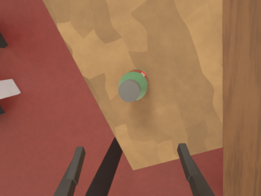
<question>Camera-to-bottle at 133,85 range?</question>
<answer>0.19 meters</answer>
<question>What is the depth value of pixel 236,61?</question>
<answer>0.24 meters</answer>
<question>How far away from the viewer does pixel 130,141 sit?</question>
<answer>0.33 meters</answer>
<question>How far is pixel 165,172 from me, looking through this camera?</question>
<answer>1.35 meters</answer>
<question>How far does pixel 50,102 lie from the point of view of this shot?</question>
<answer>1.35 meters</answer>
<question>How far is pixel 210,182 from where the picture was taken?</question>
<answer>1.30 meters</answer>
